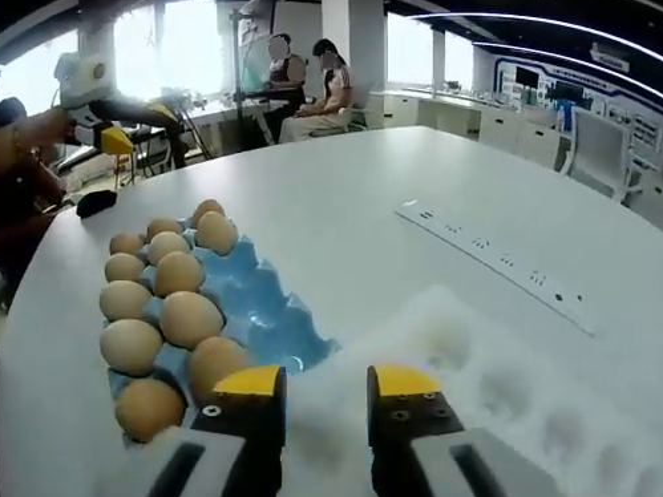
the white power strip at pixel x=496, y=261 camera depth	0.271 meters
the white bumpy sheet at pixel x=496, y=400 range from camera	0.119 meters
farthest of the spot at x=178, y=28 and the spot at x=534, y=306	the spot at x=178, y=28
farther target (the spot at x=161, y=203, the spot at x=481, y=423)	the spot at x=161, y=203
